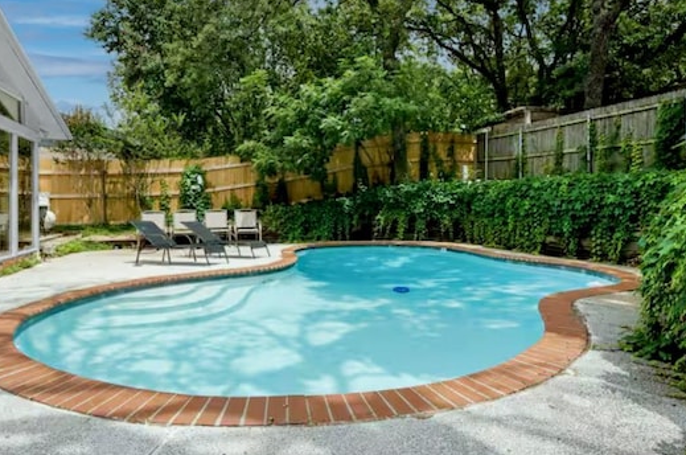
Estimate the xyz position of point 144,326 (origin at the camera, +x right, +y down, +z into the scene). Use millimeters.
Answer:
(-2185, 1083, 5608)

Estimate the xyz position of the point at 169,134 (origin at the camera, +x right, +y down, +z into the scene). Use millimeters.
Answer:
(-6386, -3435, 18688)

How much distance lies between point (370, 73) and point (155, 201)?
712 cm

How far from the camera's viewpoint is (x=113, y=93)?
66.8 ft

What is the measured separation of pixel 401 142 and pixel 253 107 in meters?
5.57

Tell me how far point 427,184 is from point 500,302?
6.28 meters

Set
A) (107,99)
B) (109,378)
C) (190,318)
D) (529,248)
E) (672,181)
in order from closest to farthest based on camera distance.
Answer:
(109,378)
(190,318)
(672,181)
(529,248)
(107,99)

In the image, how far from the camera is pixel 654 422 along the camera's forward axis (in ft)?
8.52

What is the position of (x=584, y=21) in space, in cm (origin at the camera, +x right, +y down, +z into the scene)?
(918, -782, 1978)

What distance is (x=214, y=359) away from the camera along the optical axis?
4723 millimetres

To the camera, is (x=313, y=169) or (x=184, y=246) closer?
(x=184, y=246)

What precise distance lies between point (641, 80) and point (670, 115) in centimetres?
1166

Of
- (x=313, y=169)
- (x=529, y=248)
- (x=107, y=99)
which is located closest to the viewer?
(x=529, y=248)

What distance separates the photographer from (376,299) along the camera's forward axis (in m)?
7.20

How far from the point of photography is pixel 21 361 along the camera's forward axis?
11.2ft

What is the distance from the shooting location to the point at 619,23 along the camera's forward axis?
18448 millimetres

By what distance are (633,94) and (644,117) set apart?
1068 centimetres

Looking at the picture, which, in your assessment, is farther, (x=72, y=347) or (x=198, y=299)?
(x=198, y=299)

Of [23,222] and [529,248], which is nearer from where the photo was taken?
[23,222]

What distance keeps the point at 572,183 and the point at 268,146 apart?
7.92m

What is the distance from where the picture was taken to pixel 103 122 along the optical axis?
14.9 meters

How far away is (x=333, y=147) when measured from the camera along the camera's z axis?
44.7 ft

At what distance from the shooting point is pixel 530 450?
2.29 metres
